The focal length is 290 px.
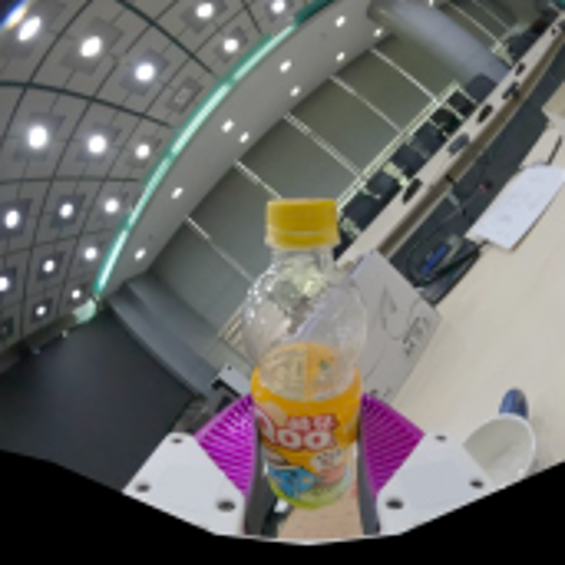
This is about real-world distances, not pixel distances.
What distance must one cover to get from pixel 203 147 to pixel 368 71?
155.09 inches

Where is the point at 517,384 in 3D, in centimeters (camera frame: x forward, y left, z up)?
(25.9, -29.8, -13.4)

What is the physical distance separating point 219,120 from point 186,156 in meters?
0.65

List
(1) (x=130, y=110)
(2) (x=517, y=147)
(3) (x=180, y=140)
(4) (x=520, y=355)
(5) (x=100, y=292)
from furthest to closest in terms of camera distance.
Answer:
(5) (x=100, y=292) → (3) (x=180, y=140) → (1) (x=130, y=110) → (2) (x=517, y=147) → (4) (x=520, y=355)

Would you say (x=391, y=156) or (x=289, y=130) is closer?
(x=391, y=156)

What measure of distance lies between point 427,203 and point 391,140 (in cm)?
411.1

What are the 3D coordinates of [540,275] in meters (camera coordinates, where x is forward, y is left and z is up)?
(0.331, -0.422, 0.011)

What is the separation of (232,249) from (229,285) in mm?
668

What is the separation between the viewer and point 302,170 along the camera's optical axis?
4993mm

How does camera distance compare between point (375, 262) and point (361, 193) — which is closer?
point (375, 262)

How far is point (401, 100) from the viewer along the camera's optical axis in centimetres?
465.7

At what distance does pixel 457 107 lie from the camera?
14.287 ft

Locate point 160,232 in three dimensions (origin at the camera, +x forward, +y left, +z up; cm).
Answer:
(455.8, 209.0, 83.5)

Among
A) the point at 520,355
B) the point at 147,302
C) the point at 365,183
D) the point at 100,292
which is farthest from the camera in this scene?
the point at 365,183

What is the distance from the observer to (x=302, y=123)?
4.88 m

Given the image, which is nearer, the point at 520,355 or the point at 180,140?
the point at 520,355

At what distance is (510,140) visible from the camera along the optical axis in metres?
1.59

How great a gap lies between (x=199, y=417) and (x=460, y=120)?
711.9 centimetres

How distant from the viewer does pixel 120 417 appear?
304.7 cm

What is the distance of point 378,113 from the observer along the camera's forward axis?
15.562ft

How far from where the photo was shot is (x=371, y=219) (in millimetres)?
4088

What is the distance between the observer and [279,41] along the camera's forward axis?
260.8 cm

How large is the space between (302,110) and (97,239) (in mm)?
4237
